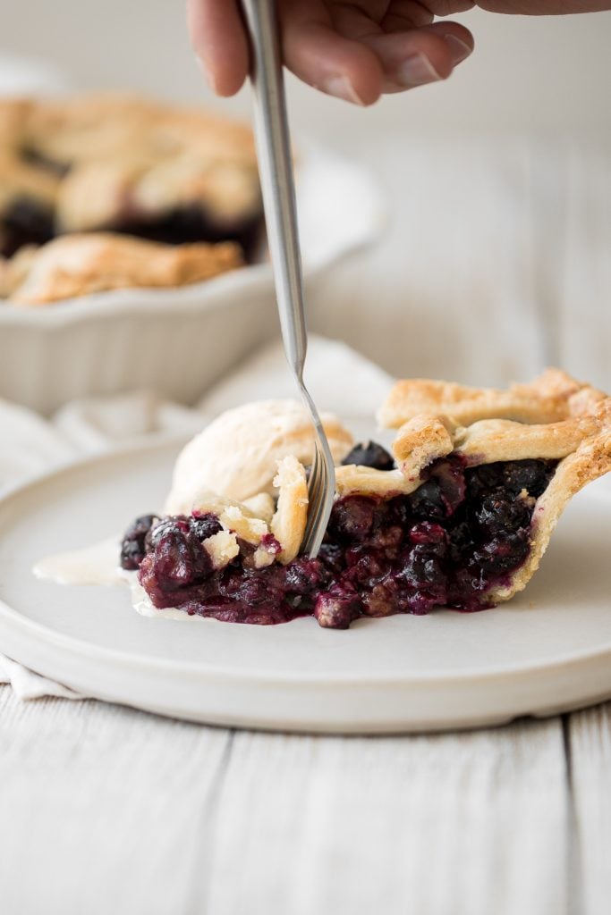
Do you think the blueberry @ (503, 553) or the blueberry filling @ (359, 551) is bigger in real life?
Answer:
blueberry filling
What's the camera depth reading for the fork tine @ (317, 500) (mm)? Digits only.
Answer:
433
